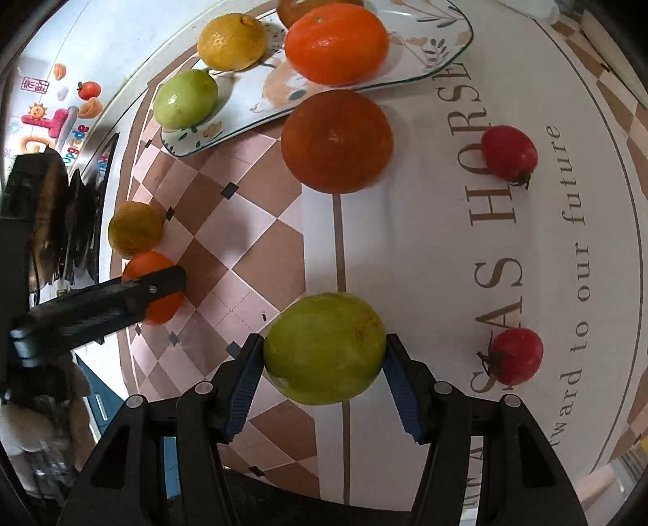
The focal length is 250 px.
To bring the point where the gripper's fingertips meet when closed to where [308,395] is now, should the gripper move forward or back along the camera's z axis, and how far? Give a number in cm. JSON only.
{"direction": "back", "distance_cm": 3.1}

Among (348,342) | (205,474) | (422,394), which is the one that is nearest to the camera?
(205,474)

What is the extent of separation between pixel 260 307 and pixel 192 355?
0.094m

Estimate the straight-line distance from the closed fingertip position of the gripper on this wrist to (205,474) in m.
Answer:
0.094

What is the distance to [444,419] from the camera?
6.0cm

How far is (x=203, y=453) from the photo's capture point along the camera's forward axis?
47 millimetres

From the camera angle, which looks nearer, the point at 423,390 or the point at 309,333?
the point at 423,390

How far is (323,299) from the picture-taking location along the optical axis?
108mm

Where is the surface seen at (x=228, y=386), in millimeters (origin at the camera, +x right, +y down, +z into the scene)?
(-33, 40, 78)

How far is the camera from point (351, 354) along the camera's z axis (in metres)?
0.097

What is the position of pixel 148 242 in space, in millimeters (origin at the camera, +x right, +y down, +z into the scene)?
(-157, -29, 186)

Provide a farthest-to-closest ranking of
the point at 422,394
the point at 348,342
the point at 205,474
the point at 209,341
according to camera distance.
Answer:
1. the point at 209,341
2. the point at 348,342
3. the point at 422,394
4. the point at 205,474

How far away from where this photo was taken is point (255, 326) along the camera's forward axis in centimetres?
16.4

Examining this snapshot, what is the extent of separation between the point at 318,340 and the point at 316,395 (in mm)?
26

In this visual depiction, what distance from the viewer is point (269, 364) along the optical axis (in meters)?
0.104

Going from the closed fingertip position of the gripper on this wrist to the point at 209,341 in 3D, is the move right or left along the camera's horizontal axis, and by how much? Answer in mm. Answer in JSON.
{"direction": "left", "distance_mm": 91}

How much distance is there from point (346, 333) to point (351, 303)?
0.56 inches

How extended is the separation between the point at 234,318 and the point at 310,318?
9.1 cm

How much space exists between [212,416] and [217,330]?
122mm

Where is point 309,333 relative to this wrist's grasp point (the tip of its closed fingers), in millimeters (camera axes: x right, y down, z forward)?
(-6, -13, -31)

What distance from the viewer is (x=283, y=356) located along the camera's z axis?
0.099m

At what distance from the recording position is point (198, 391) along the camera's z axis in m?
0.073

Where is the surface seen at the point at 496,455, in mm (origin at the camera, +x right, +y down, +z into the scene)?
(52, 54, 46)

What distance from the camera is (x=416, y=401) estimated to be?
71 mm

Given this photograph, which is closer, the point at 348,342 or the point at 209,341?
the point at 348,342

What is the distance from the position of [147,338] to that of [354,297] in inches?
9.66
